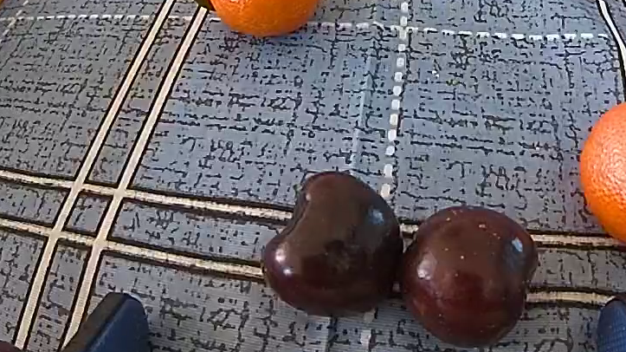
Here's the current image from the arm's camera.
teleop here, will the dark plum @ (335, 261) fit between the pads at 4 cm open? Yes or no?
yes
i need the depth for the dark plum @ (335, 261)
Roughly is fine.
The depth is 4 in.
